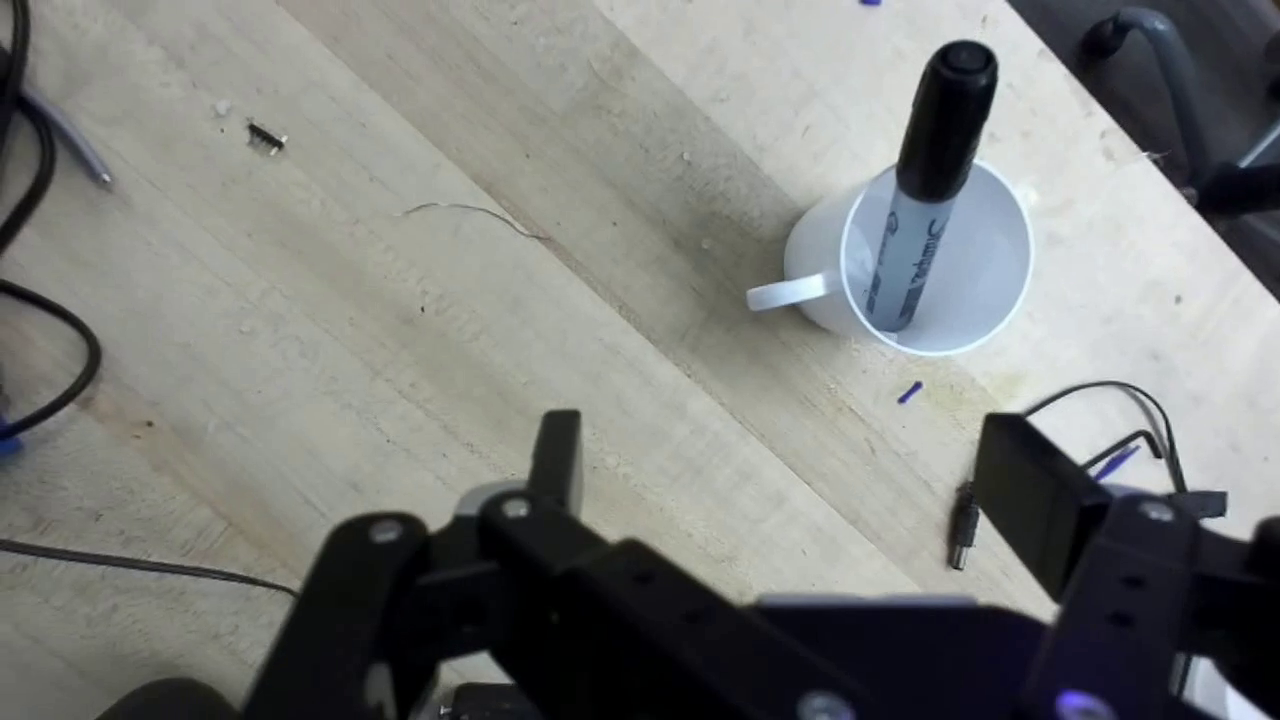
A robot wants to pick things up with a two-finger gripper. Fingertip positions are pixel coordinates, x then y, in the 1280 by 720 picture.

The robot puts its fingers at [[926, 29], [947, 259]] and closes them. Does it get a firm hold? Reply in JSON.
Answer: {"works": true}

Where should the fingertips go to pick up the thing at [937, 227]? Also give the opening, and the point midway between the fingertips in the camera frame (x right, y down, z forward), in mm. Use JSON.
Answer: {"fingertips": [[888, 374], [1008, 164]], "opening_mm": 89, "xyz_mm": [113, -34, 273]}

